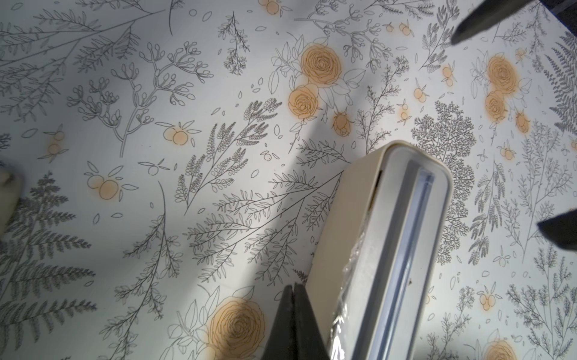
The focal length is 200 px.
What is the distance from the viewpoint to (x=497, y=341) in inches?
7.31

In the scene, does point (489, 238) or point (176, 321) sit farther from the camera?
point (489, 238)

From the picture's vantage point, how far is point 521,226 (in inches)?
8.26

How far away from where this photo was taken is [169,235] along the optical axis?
145 mm

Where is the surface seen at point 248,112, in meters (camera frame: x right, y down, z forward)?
(-0.036, -0.052, 0.169)

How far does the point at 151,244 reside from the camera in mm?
143

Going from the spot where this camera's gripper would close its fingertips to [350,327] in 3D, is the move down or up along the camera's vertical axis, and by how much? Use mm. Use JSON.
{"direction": "down", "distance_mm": 21}

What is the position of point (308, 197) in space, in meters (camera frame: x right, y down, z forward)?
(0.014, 0.014, 0.169)

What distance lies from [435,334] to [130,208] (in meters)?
0.263

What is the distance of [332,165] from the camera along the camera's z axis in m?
0.178

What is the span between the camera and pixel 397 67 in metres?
0.206

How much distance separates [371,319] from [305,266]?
2.49 inches

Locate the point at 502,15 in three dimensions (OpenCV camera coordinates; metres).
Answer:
(0.083, -0.060, 0.079)

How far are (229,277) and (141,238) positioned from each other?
0.066 m

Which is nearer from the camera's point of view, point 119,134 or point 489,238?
point 119,134

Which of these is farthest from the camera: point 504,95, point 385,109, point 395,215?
point 504,95

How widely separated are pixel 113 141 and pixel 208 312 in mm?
134

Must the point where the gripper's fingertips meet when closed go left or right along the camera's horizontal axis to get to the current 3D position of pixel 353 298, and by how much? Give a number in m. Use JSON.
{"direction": "right", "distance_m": 0.032}

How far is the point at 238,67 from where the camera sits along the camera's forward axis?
17.3 cm

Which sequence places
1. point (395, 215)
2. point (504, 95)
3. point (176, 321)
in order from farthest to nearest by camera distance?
1. point (504, 95)
2. point (176, 321)
3. point (395, 215)

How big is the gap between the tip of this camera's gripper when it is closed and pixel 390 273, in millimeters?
57

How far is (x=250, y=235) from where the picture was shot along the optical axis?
0.513 ft

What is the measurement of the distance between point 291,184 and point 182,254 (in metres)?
0.093

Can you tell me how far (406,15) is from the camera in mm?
218

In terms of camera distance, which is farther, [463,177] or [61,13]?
[463,177]

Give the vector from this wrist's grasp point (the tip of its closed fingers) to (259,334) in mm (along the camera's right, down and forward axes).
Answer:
(-24, 56, 53)

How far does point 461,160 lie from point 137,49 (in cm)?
30.7
